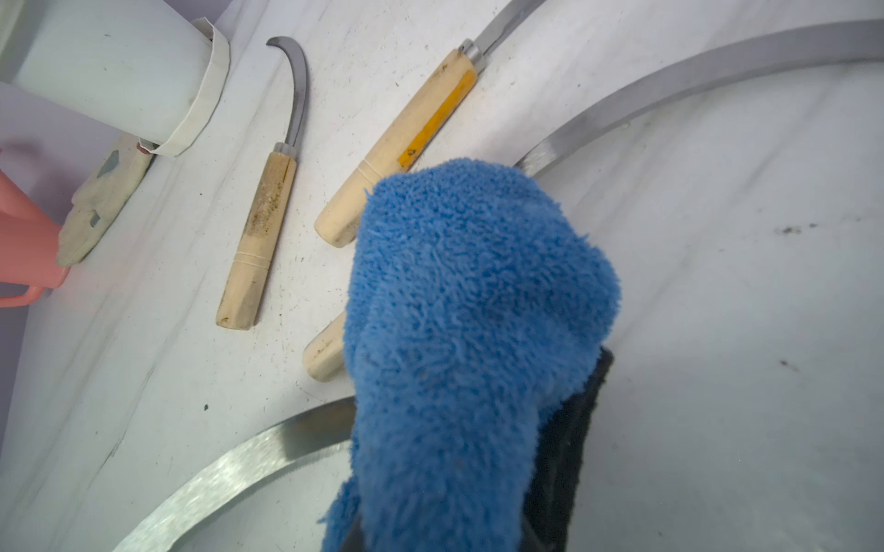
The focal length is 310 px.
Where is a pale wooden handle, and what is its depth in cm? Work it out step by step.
Position in the image: (391, 158)
Edges: (325, 240), (468, 59)
Size in pixels = √((468 − 325)² + (240 − 59)²) = 231 px
Actual size ≈ 12.5 cm
Distance = focal length × actual size / size in pixels = 310 × 12.5 / 231 = 16.8 cm
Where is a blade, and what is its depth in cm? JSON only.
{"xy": [560, 144], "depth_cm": 14.7}
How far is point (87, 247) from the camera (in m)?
0.447
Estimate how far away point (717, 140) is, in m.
0.121
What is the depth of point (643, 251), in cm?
12.5
